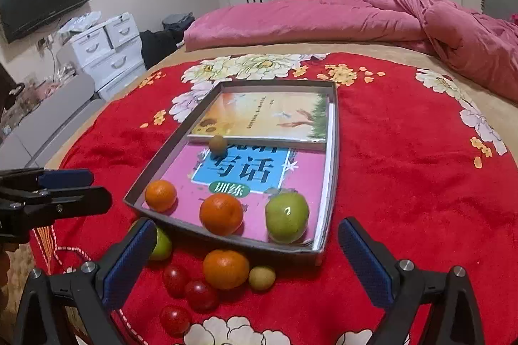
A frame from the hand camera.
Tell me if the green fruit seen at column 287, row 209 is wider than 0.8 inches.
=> Yes
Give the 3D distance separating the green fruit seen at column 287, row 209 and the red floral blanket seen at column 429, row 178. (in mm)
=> Approximately 180 millimetres
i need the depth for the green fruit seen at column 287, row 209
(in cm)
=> Approximately 17.6 centimetres
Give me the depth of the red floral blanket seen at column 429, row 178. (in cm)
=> Approximately 19.2 centimetres
